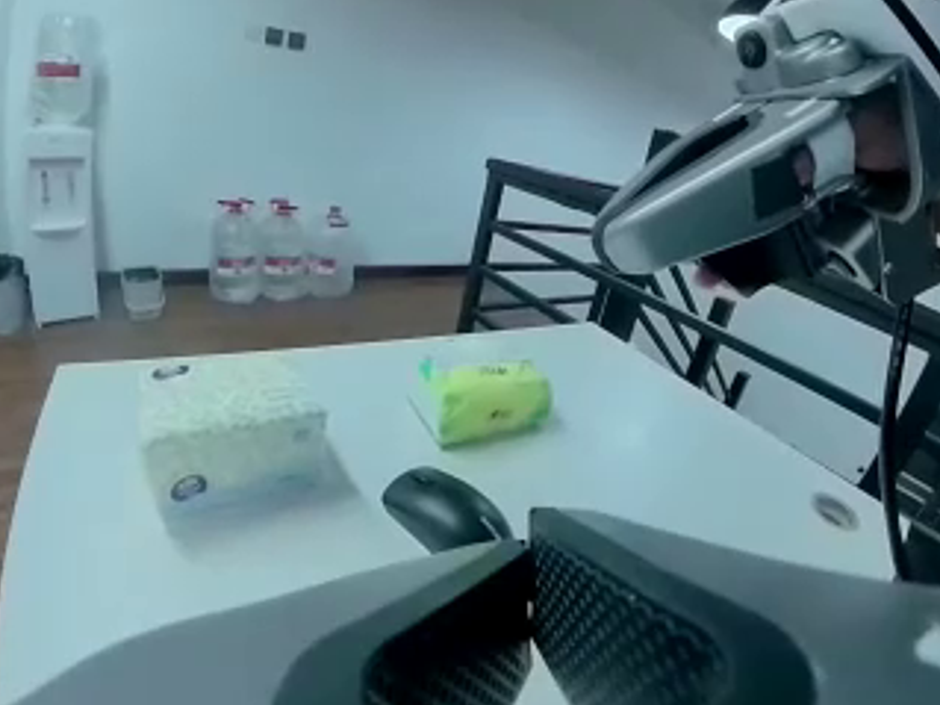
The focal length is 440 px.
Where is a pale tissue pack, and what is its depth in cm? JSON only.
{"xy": [237, 426], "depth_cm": 27.9}
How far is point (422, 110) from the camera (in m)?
2.53
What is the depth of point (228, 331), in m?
1.84
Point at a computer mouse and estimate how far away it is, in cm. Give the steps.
Position in the image: (446, 514)
Endpoints: (422, 540), (470, 488)
Size in pixels = sqrt((470 - 422)^2 + (540 - 488)^2) = 71 px
Actual size ≈ 5.4 cm
Depth = focal length * actual size / size in pixels = 440 * 5.4 / 71 = 33.5 cm
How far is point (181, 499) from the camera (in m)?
0.26
